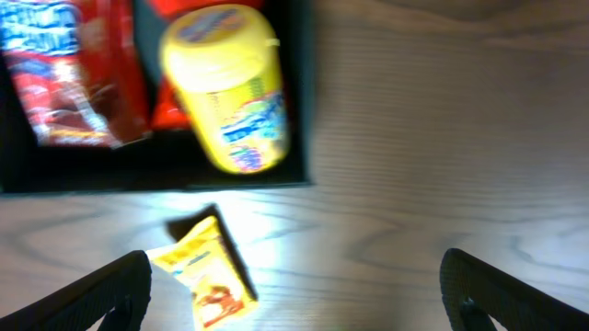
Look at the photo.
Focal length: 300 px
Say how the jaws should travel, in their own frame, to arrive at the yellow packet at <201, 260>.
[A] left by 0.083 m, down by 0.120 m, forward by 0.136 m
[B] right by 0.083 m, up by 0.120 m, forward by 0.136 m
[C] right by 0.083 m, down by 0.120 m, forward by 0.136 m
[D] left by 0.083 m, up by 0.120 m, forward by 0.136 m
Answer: [A] left by 0.083 m, down by 0.120 m, forward by 0.136 m
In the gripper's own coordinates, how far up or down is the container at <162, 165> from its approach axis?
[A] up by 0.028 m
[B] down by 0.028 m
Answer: [B] down by 0.028 m
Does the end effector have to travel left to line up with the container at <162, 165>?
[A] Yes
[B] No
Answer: [A] Yes
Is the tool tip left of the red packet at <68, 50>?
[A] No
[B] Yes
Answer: [A] No
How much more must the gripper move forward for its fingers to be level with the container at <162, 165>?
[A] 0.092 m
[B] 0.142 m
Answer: [B] 0.142 m
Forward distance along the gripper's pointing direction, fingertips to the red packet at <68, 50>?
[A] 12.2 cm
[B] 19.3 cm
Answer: [A] 12.2 cm
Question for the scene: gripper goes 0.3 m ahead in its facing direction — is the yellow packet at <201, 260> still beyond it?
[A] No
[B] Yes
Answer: [A] No
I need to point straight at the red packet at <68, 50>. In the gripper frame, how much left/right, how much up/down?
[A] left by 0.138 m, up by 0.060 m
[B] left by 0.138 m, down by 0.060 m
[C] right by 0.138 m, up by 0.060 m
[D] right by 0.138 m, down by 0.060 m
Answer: [A] left by 0.138 m, up by 0.060 m
